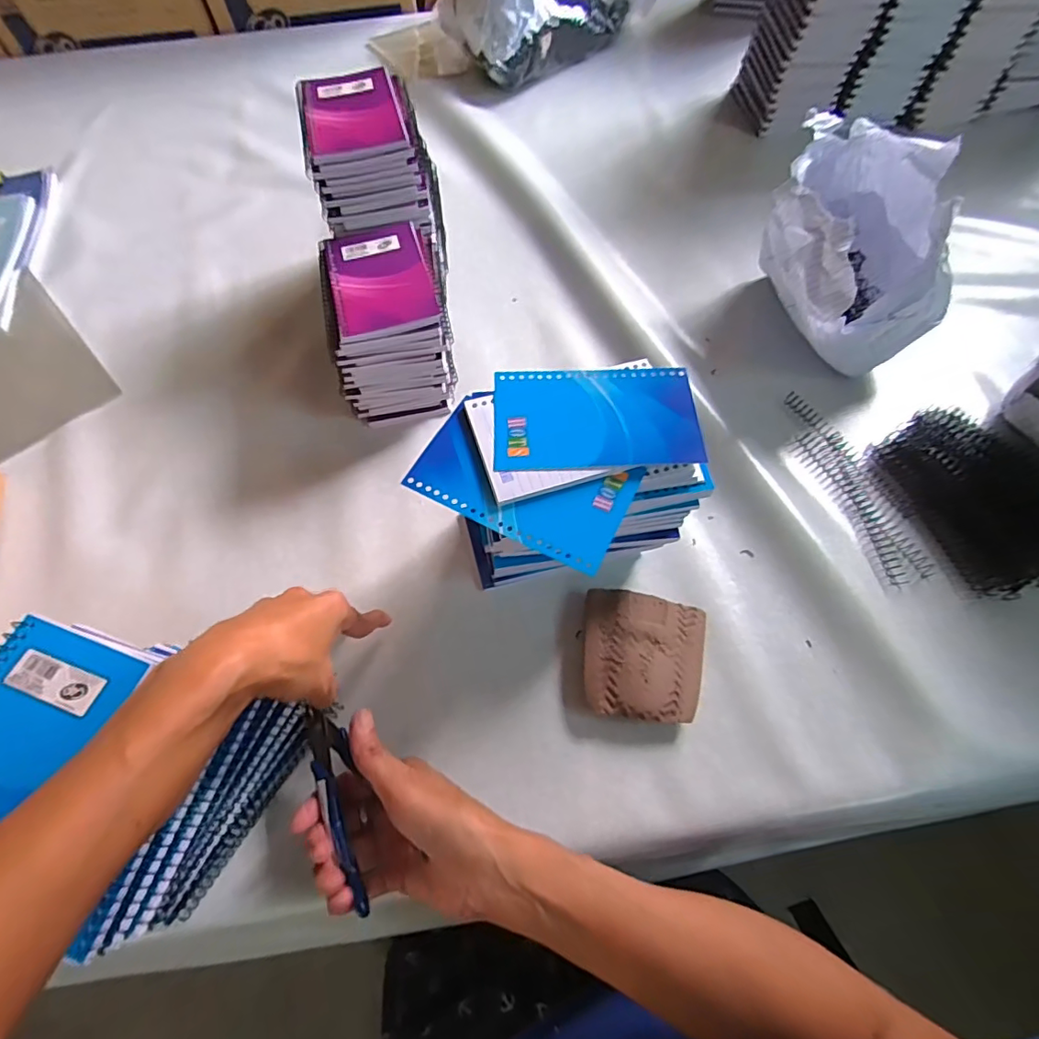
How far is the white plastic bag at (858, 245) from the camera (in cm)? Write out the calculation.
Edges: (858, 118), (858, 376)
Physical size ≈ 24.2 cm
Size in pixels = 376 - 118 = 258 px
Focal length ≈ 540 px
Depth = focal length · physical size / size in pixels = 540 · 24.2 / 258 = 50.7 cm
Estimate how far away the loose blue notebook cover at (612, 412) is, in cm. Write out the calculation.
Edges: (494, 422), (697, 416)
Physical size ≈ 13.1 cm
Size in pixels = √((697 - 494)² + (422 - 416)²) = 203 px
Depth = focal length · physical size / size in pixels = 540 · 13.1 / 203 = 34.8 cm
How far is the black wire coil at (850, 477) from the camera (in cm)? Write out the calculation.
Edges: (786, 396), (916, 582)
Physical size ≈ 19.8 cm
Size in pixels = √((916 - 786)² + (582 - 396)²) = 227 px
Depth = focal length · physical size / size in pixels = 540 · 19.8 / 227 = 47.1 cm
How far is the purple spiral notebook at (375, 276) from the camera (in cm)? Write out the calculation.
Edges: (331, 293), (433, 271)
Physical size ≈ 8.9 cm
Size in pixels = √((433 - 331)² + (293 - 271)²) = 104 px
Depth = focal length · physical size / size in pixels = 540 · 8.9 / 104 = 46.2 cm
